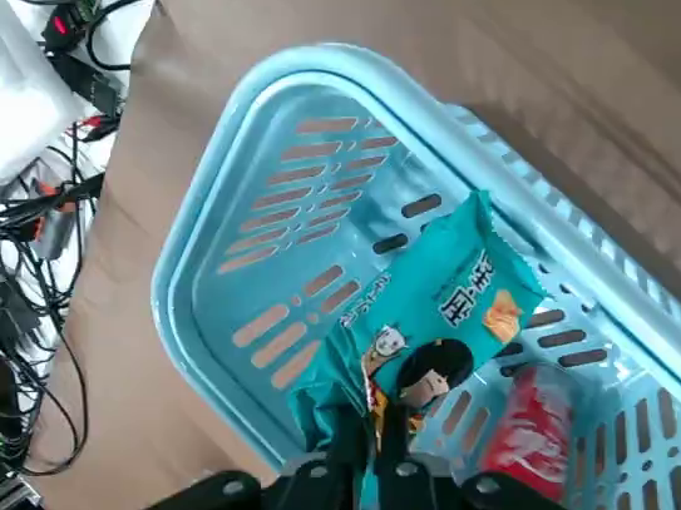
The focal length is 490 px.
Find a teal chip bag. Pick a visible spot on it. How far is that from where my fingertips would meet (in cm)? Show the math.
Where the fingertips would meet: at (376, 429), depth ≈ 15.6 cm
Teal chip bag: at (458, 295), depth ≈ 15.2 cm
Ahead = object depth - fingertip depth = 15.2 - 15.6 = -0.4 cm
Right of the fingertips ≈ 2.6 cm
Down from the fingertips ≈ -4.3 cm
Total distance = √(ahead² + right² + down²) = √((-0.4)² + 2.6² + (-4.3)²) = 5.0 cm
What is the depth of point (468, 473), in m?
0.341
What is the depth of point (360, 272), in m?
0.416
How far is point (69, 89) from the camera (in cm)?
52.0
